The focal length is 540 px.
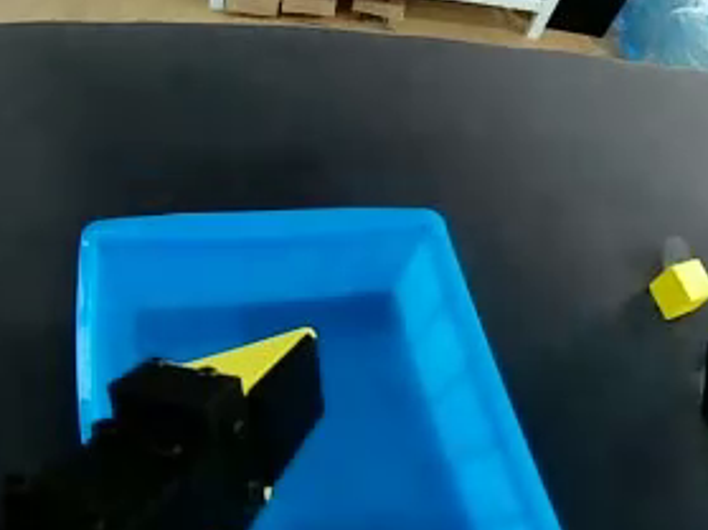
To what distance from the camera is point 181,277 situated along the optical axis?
0.848ft

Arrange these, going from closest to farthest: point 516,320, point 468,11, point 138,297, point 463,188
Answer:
point 138,297 → point 516,320 → point 463,188 → point 468,11

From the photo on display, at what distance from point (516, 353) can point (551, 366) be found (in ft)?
0.08

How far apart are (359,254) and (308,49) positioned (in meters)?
0.21

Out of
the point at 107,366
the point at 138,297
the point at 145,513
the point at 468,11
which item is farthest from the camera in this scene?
the point at 468,11

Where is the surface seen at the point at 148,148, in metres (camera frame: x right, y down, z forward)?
(-0.138, -0.067, 0.327)

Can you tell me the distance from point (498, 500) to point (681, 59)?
1.70m

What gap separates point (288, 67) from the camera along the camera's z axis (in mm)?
381

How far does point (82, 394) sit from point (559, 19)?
1918 millimetres

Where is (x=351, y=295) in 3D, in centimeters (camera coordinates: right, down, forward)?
(-0.2, 1.7, 29.9)

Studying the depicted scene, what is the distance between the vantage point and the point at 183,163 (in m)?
0.33

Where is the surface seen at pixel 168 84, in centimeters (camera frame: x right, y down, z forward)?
(-13.9, -11.8, 35.4)

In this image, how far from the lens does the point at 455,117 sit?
38.8 cm

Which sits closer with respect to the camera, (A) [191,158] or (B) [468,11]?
(A) [191,158]

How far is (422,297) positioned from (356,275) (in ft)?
0.12

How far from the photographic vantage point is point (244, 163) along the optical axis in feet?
1.10

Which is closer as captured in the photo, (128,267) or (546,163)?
(128,267)

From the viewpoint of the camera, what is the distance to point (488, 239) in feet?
1.11

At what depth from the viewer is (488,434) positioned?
0.22 meters

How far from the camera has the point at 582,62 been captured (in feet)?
1.52

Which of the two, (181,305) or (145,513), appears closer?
(145,513)

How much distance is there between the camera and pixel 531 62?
44.2 centimetres

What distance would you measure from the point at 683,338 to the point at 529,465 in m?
0.20
